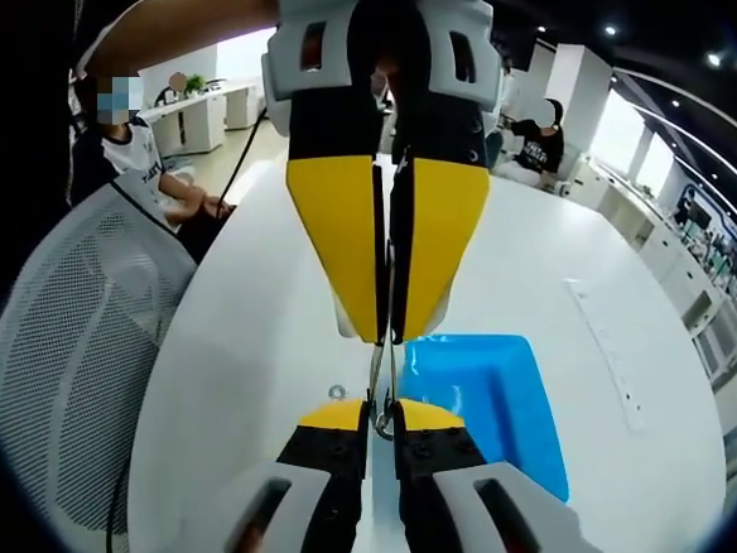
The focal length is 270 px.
Which of the two, pixel column 283, row 400 or pixel column 240, row 274, is further from the camera?
(1) pixel column 283, row 400 (2) pixel column 240, row 274
(2) pixel column 240, row 274
Which of the two, pixel column 287, row 357 or pixel column 422, row 437, is further from the camera?
(1) pixel column 287, row 357 (2) pixel column 422, row 437
(1) pixel column 287, row 357
Which of the two, pixel column 539, row 173 or pixel column 341, row 399, is further from the camera?
(1) pixel column 539, row 173 (2) pixel column 341, row 399
(1) pixel column 539, row 173
What is the depth value of pixel column 557, row 112?
(1) 1304 mm (2) 2004 mm
(1) 1304 mm
What's the as-the-crow-flies distance from pixel column 422, row 437 to pixel column 341, row 399?
(1) 88 mm (2) 50 mm (3) 268 mm (4) 153 mm
(4) 153 mm
